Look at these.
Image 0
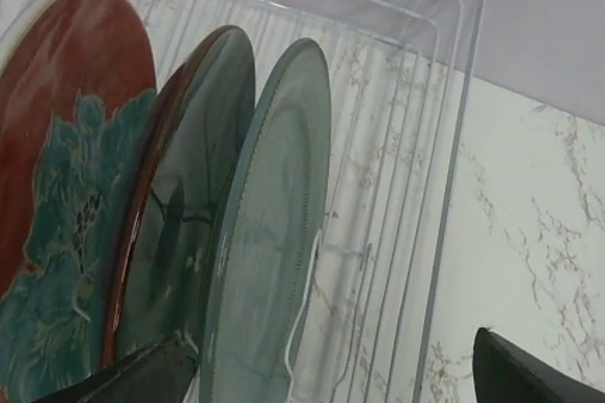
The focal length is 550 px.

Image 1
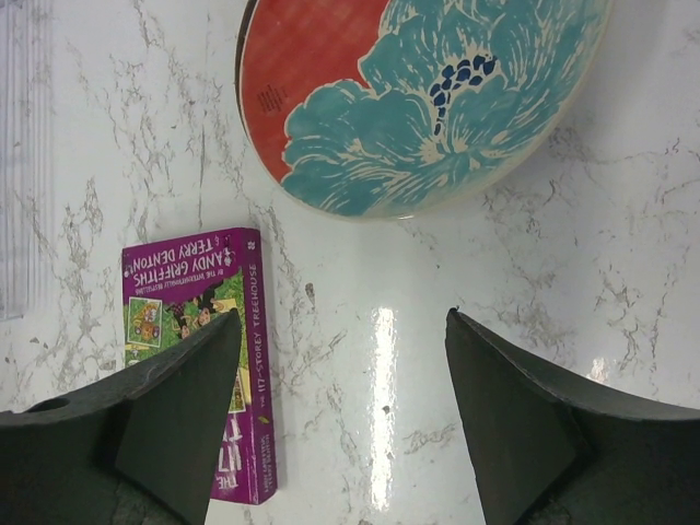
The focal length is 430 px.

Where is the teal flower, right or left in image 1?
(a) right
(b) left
a
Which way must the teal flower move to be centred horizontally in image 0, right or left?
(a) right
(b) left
a
